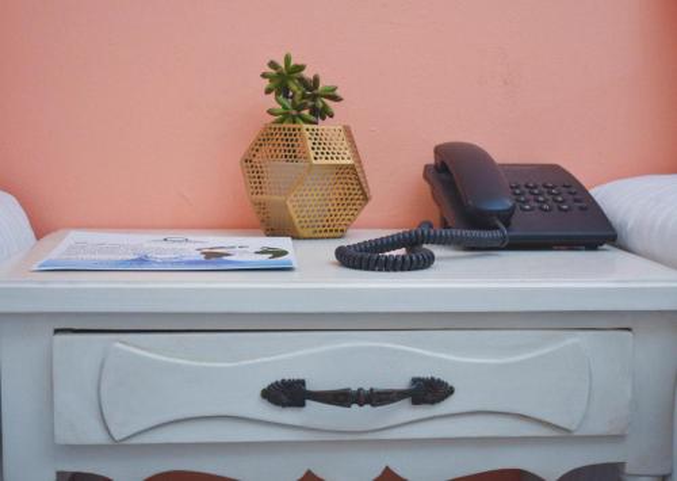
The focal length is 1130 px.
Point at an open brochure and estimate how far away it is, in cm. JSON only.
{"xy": [165, 252], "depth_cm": 106.1}
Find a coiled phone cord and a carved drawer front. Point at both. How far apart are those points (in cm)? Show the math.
Coiled phone cord: pixel (415, 247), depth ≈ 106.6 cm
Carved drawer front: pixel (337, 380), depth ≈ 98.6 cm
Offset across the image ≈ 13.6 cm
Depth offset = 106.6 − 98.6 = 8.0 cm
Distance = √(offset across the image² + depth offset²) = √(13.6² + 8.0²) = 15.8 cm
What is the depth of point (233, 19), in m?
1.298
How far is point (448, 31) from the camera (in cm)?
132.6
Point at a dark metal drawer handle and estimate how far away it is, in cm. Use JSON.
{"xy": [356, 396], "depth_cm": 97.6}
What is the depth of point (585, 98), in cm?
135.7
